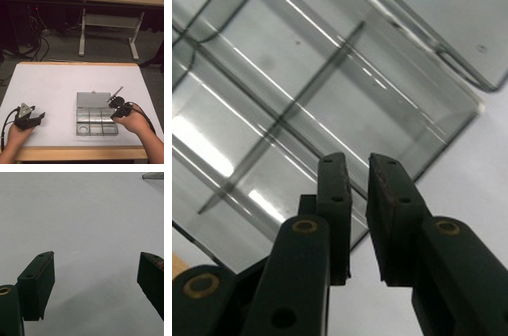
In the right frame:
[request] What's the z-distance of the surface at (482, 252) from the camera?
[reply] Around 6.3cm
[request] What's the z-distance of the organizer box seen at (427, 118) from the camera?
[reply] Around 16.6cm
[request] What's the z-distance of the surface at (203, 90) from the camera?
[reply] Around 16.2cm
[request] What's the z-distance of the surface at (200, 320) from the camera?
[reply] Around 4.8cm
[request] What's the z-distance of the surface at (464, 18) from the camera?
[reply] Around 16.1cm
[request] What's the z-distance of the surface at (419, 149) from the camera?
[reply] Around 16.8cm
